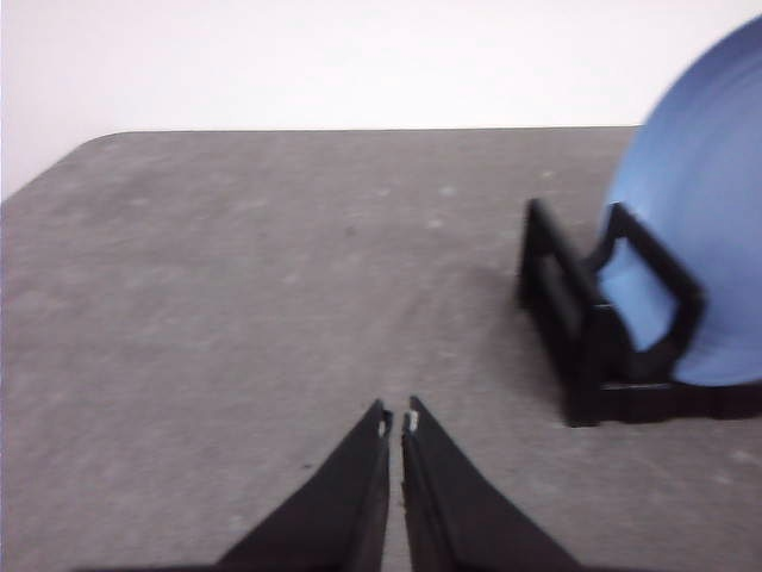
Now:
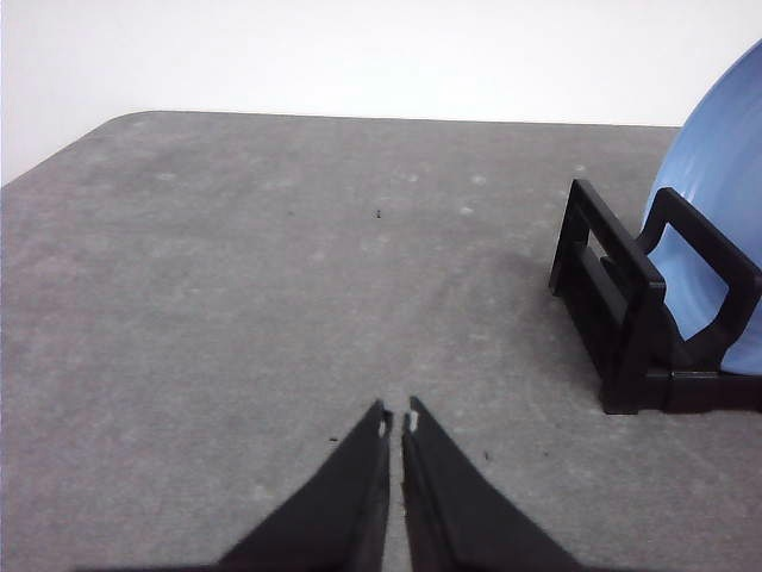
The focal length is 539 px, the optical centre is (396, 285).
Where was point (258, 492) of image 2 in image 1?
[235, 523]
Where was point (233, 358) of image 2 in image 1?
[210, 388]
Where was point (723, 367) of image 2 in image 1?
[675, 378]
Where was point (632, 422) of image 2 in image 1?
[594, 434]
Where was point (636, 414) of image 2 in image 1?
[598, 425]
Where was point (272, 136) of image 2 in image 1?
[244, 154]
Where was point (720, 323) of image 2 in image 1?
[672, 334]
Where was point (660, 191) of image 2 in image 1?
[611, 206]
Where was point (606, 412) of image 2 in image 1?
[569, 426]
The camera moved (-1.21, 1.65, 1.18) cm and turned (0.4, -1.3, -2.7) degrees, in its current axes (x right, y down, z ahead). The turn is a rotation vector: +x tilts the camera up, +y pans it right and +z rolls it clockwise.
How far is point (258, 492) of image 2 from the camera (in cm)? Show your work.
Match in image 1: (235, 523)
Lens distortion: small
Corrected for the turn = (235, 523) rotated by (-0.4, 1.3, 2.7) degrees = (237, 518)
Disparity in y = 518 - 492 = 26 px
Pixels from centre = 518 - 285 = 233 px
Depth = (focal length · move down - pixels from centre · move ahead) / disparity = (539 · 1.65 - 233 · 1.18) / 26 = (889.35 - 274.94) / 26 = 614.41 / 26 = 23.6 cm
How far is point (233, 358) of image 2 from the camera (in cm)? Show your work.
Match in image 1: (210, 388)
Lens distortion: small
Corrected for the turn = (210, 388) rotated by (-0.4, 1.3, 2.7) degrees = (219, 383)
Disparity in y = 383 - 358 = 25 px
Pixels from centre = 383 - 285 = 98 px
Depth = (focal length · move down - pixels from centre · move ahead) / disparity = (539 · 1.65 - 98 · 1.18) / 25 = (889.35 - 115.64) / 25 = 773.71 / 25 = 30.9 cm
